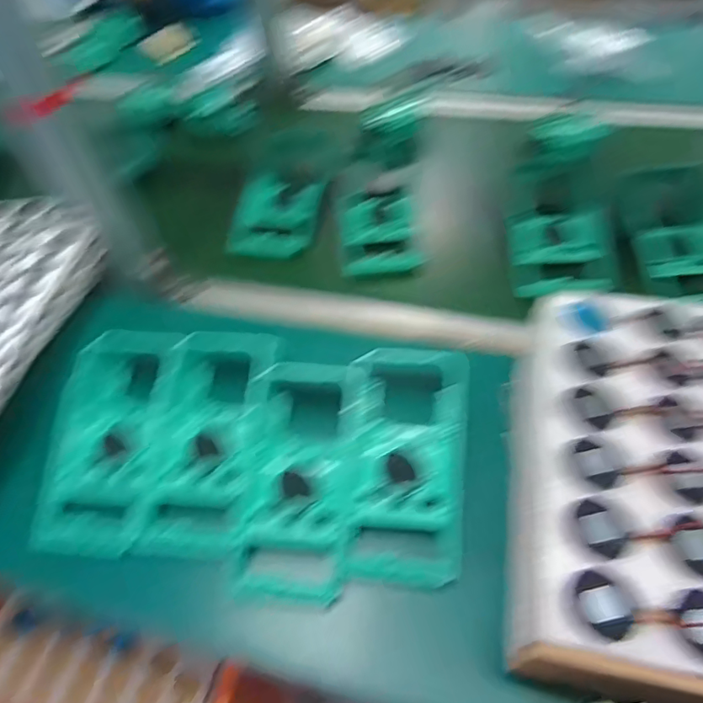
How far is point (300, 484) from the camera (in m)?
0.385
